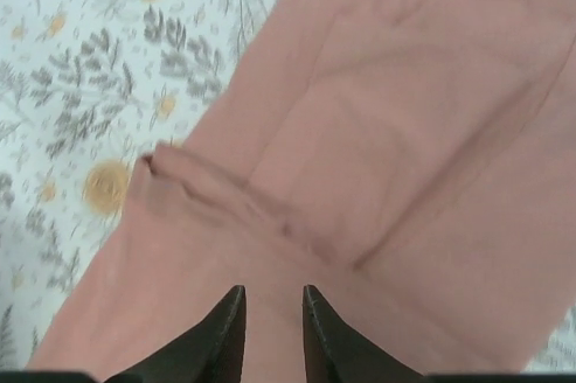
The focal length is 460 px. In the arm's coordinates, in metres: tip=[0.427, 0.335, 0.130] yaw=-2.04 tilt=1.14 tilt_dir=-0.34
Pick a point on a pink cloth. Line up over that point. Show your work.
Pink cloth: pixel (423, 146)
Spot straight below the gripper: (333, 319)
Gap right in the image ≈ 0.055 m
Gap up in the image ≈ 0.093 m
Image right, in the arm's axes = (cos(yaw), sin(yaw)) = (cos(-2.04), sin(-2.04)) = (-0.452, -0.892)
Image up, in the arm's axes = (-sin(yaw), cos(yaw)) = (0.892, -0.452)
Move = gap right · image right + gap up · image up = 0.055 · (-0.452, -0.892) + 0.093 · (0.892, -0.452) = (0.058, -0.091) m
New position = tip + move = (0.427, 0.335) + (0.058, -0.091) = (0.485, 0.244) m
Length of the move = √(0.058² + (-0.091)²) = 0.108 m
Lined up before moving (within 0.02 m)? 0.108 ≥ 0.02, so no
